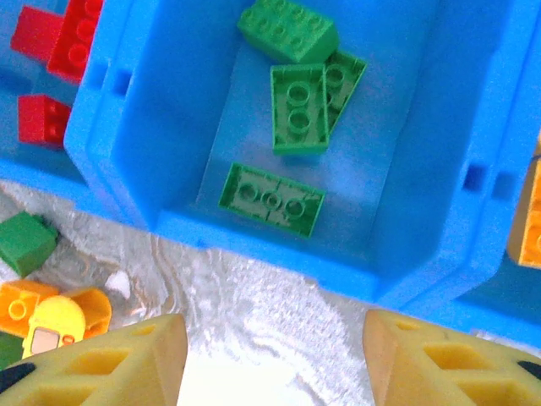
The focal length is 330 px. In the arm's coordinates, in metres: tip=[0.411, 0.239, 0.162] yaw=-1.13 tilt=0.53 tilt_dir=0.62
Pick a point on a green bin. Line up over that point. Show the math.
Green bin: pixel (380, 152)
Going straight down, the gripper lands at: (294, 269)
Offset right in the picture: about 0.062 m
Offset up in the picture: about 0.080 m
Picture right, in the arm's axes = (cos(yaw), sin(yaw)) = (cos(-1.13), sin(-1.13)) = (0.427, -0.904)
Picture up, in the arm's axes = (-sin(yaw), cos(yaw)) = (0.904, 0.427)
Move = offset right * picture right + offset up * picture up = 0.062 * (0.427, -0.904) + 0.080 * (0.904, 0.427) = (0.099, -0.022) m
New position = tip + move = (0.411, 0.239) + (0.099, -0.022) = (0.510, 0.217) m
Length of the move = sqrt(0.099^2 + (-0.022)^2) = 0.101 m
Lined up already (within 0.02 m)? 0.101 >= 0.02, so no
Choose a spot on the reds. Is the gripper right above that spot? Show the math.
Reds: pixel (76, 30)
Going straight down, the gripper lands at: (294, 269)
Offset right in the picture: about -0.131 m
Offset up in the picture: about 0.156 m
Picture right, in the arm's axes = (cos(yaw), sin(yaw)) = (cos(-1.13), sin(-1.13)) = (0.427, -0.904)
Picture up, in the arm's axes = (-sin(yaw), cos(yaw)) = (0.904, 0.427)
Move = offset right * picture right + offset up * picture up = -0.131 * (0.427, -0.904) + 0.156 * (0.904, 0.427) = (0.085, 0.185) m
New position = tip + move = (0.411, 0.239) + (0.085, 0.185) = (0.496, 0.424) m
Length of the move = sqrt(0.085^2 + 0.185^2) = 0.204 m
Lined up (within 0.02 m)? 0.204 >= 0.02, so no
